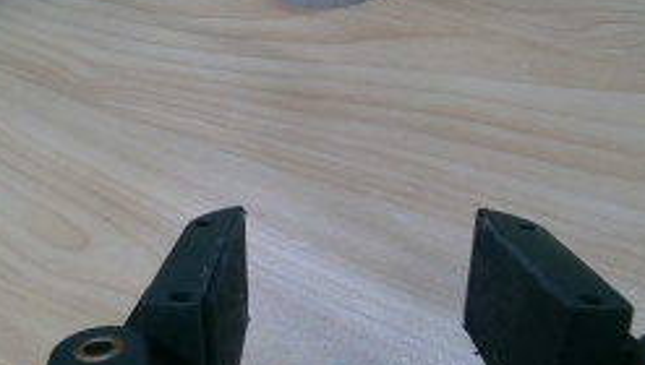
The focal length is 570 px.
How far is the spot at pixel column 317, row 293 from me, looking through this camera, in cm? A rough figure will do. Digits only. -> 14
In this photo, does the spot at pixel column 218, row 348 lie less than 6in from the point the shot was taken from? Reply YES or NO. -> YES
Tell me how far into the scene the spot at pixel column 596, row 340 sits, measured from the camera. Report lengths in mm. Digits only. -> 70
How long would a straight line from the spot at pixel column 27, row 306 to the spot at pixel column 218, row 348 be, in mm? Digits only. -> 91
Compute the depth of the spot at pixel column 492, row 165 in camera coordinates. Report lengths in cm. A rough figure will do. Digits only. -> 16
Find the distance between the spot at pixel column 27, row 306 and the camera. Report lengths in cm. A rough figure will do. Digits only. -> 14
